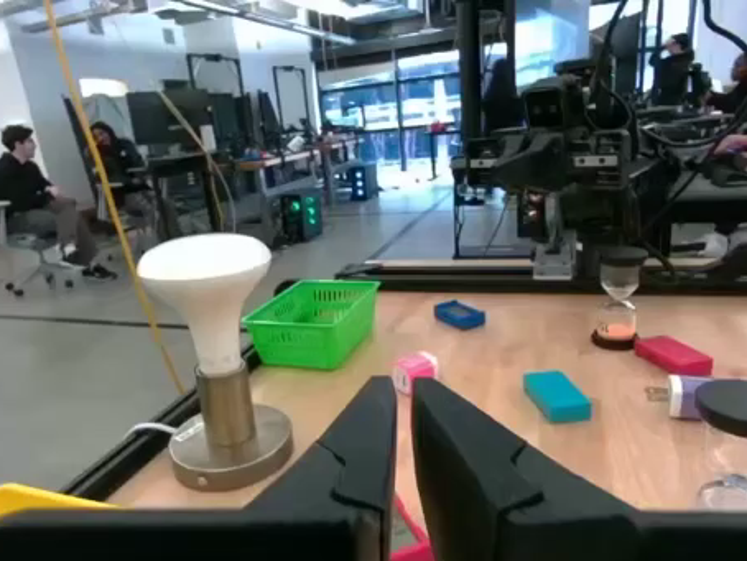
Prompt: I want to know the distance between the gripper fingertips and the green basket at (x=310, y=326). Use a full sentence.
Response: The Euclidean distance from the gripper fingertips to the green basket at (x=310, y=326) is 438mm.

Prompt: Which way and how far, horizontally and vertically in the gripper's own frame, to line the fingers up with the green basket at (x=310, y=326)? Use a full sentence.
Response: To center the green basket at (x=310, y=326) on the tool axis, the gripper moves 52mm left and 154mm down.

